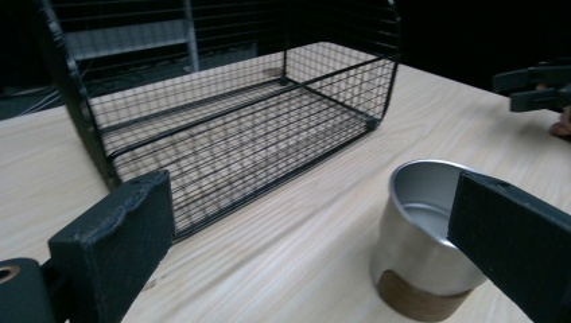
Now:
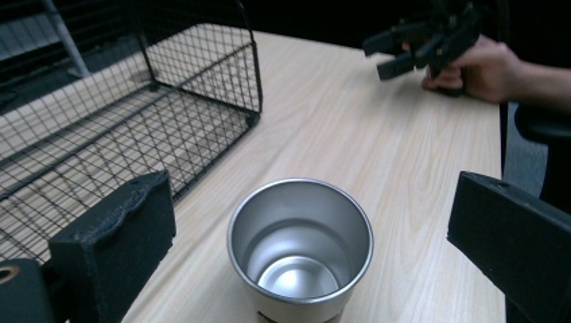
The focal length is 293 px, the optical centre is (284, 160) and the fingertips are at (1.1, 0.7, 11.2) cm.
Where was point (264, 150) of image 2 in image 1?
[381, 151]
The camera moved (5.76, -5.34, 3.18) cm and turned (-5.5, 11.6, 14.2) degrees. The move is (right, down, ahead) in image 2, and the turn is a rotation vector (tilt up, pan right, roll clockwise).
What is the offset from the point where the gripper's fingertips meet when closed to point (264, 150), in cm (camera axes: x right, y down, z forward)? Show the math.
Same point in image 1: (381, 151)
Lens distortion: small
Without the rotation = (381, 151) rotated by (5.5, -11.6, -14.2) degrees = (311, 108)
Disparity in x = 311 - 264 = 47 px
Pixels from centre = 311 - 284 = 27 px
Depth = (focal length * move right - pixels from centre * move ahead) / disparity = (293 * 5.76 - 27 * 3.18) / 47 = (1687.68 - 85.86) / 47 = 1601.82 / 47 = 34.1 cm
Right of the camera = (x - centre x) * depth / focal length = (264 - 284) * 34.1 / 293 = -2.3 cm
Down from the camera = (y - centre y) * depth / focal length = (150 - 160) * 34.1 / 293 = -1.2 cm
Offset = (right, down, depth) - fingertips = (-2.3, -1.2, 34.1) - (1.1, 0.7, 11.2) = (-3.4, -1.9, 22.9) cm
Between the fingers? no
